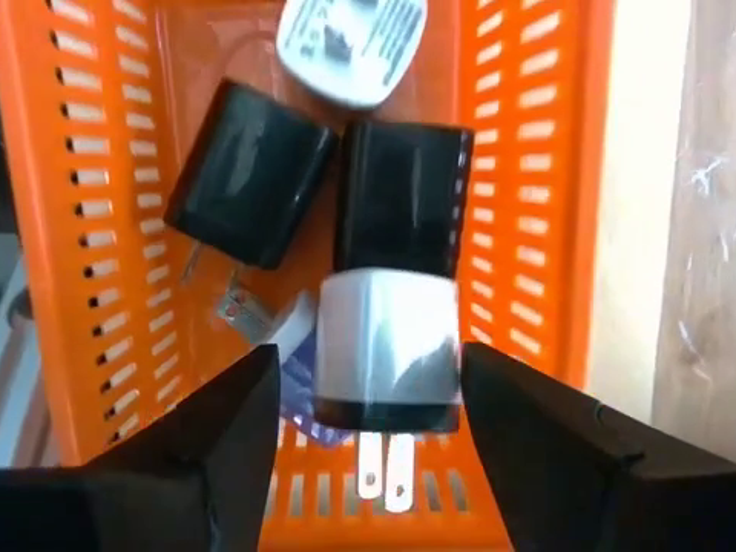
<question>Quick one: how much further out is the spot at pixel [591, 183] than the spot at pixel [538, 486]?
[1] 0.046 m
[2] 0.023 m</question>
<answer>2</answer>
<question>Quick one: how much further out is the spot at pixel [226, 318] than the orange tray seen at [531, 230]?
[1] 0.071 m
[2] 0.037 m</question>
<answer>2</answer>
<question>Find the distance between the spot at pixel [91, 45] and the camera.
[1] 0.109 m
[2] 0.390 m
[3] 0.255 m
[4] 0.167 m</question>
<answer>1</answer>
